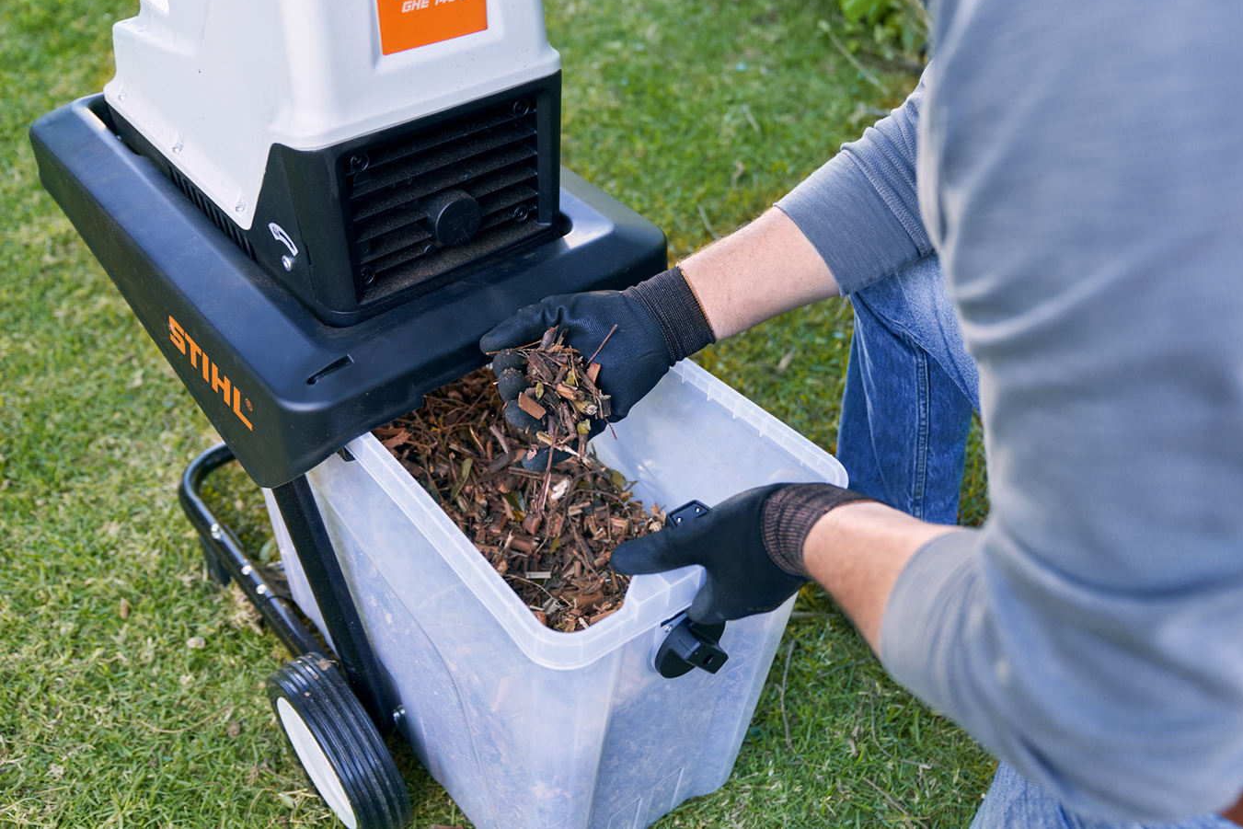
**Question:** Would you mind estimating how wide the plastic bin rim at [512, 603] is? Use centimetres. Round it.
**Answer:** 32

**Question:** For my lab report, what is the width of the black glove at [738, 548]? Use centimetres. Round it.
**Answer:** 9

**Question:** Depth estimate for the plastic bin rim at [512, 603], please. Use centimetres. Round it.
**Answer:** 102

**Question:** Please give distance of the black glove at [738, 548] from the plastic bin rim at [512, 603]. Use centimetres. Round it.
**Answer:** 18

